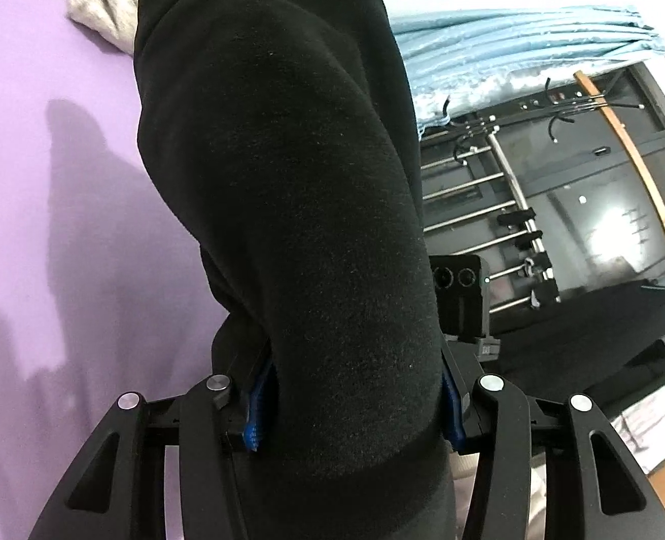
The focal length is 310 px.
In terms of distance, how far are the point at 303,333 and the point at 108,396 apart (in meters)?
0.225

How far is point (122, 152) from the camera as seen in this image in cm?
26.8

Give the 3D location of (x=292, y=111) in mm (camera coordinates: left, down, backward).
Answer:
(11, -40, -73)

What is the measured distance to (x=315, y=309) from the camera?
0.241 feet

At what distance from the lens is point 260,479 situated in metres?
0.075

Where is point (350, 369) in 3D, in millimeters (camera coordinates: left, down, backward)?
(-4, 24, -73)

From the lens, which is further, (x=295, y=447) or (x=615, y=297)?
(x=615, y=297)

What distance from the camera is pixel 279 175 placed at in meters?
0.073

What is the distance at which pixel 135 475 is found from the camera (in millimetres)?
48

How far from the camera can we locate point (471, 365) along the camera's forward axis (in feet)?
0.278

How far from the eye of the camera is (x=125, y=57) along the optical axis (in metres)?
0.275

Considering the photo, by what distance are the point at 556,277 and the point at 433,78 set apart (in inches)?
37.81

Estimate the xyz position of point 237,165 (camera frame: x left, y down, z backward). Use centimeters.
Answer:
(2.5, -2.6, -7.4)

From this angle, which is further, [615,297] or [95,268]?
[615,297]

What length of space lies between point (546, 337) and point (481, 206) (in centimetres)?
61.2

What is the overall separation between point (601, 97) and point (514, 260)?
74.9cm

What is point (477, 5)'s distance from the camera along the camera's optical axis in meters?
0.922

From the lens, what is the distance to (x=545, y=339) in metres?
0.817

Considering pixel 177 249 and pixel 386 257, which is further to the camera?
pixel 177 249

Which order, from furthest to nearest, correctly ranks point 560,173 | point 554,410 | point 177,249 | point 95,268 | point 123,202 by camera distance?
1. point 560,173
2. point 177,249
3. point 123,202
4. point 95,268
5. point 554,410

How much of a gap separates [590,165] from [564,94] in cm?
34.7

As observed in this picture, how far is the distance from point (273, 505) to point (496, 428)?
68 millimetres

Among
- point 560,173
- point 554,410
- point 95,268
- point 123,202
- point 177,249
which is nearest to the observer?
point 554,410
